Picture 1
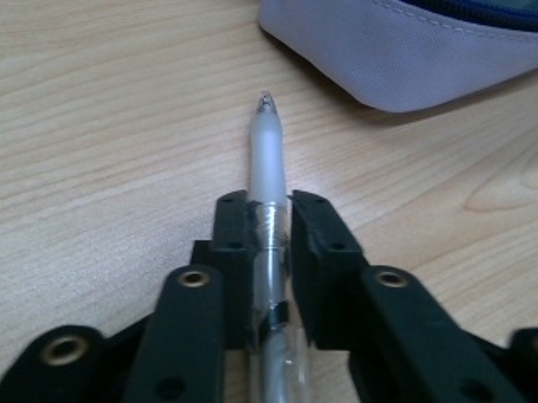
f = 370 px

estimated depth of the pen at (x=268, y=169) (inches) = 4.2
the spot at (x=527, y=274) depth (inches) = 5.1
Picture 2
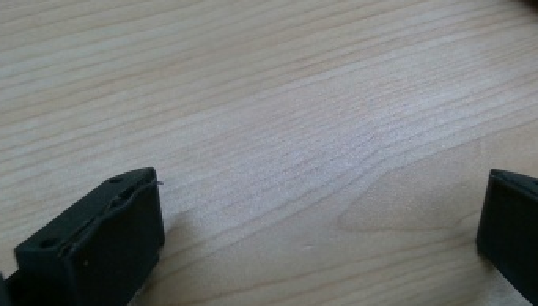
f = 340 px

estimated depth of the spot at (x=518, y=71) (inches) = 4.8
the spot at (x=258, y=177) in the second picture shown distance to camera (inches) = 4.2
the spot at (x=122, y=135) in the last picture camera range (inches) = 4.6
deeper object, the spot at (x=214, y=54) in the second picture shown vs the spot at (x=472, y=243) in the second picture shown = spot at (x=214, y=54) in the second picture shown
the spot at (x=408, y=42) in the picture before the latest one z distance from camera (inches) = 4.9
